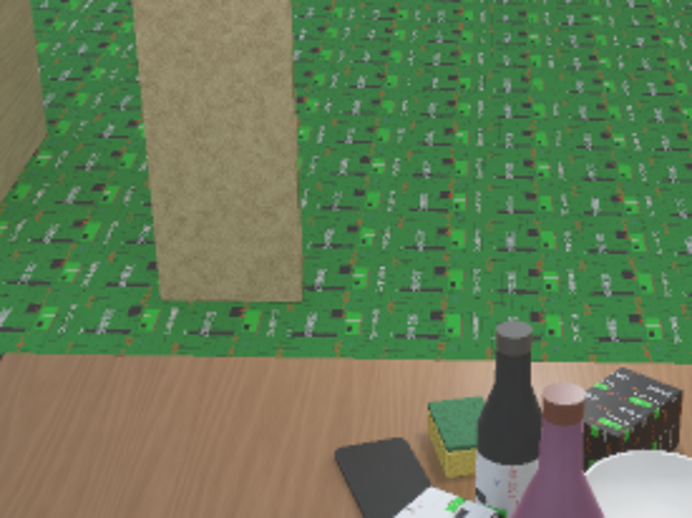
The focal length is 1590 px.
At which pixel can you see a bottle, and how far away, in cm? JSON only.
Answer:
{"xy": [509, 426], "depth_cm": 133.1}

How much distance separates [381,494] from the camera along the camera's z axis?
1498 mm

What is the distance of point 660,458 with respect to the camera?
1463 mm

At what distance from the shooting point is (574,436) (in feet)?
3.572

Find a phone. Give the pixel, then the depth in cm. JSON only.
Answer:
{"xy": [381, 479], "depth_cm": 152.1}

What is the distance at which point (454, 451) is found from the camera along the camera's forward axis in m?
1.518

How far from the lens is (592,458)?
1499mm

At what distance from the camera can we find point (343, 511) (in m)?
1.489
